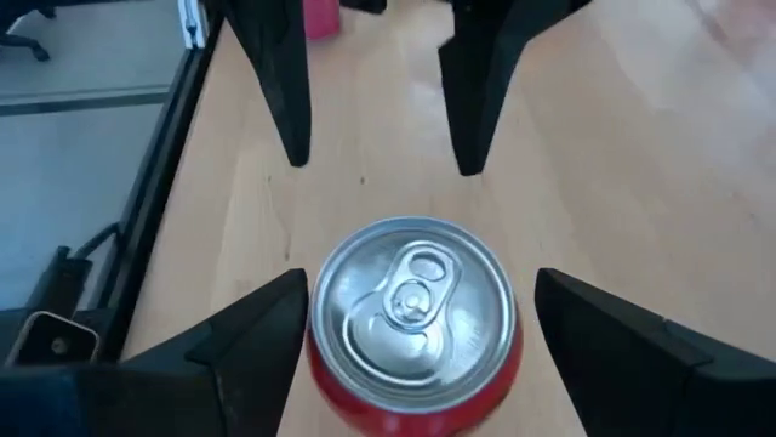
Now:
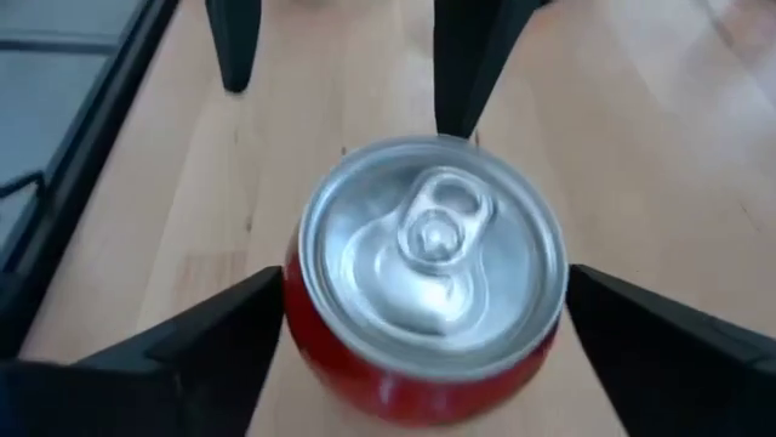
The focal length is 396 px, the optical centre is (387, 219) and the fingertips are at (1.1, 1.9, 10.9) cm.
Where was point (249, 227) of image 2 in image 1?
[287, 256]
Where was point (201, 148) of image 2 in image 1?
[242, 191]
